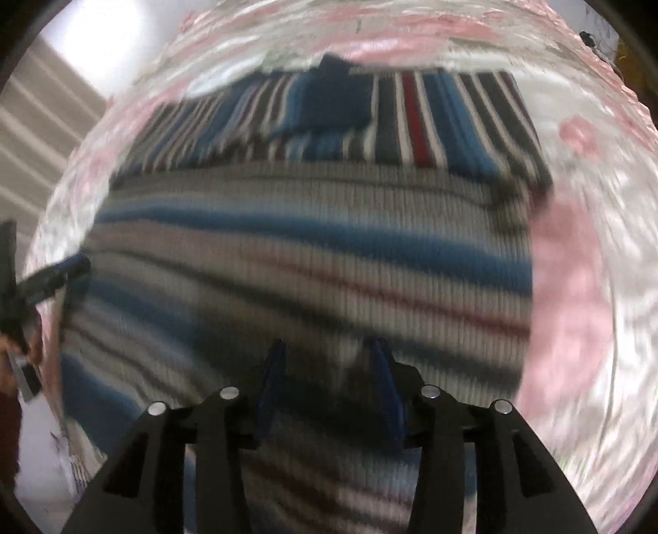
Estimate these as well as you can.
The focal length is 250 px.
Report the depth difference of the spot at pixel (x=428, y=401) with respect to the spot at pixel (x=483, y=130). -7.9 cm
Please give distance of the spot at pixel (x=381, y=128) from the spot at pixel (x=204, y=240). 17.5 cm
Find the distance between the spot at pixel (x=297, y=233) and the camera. 16.7 cm
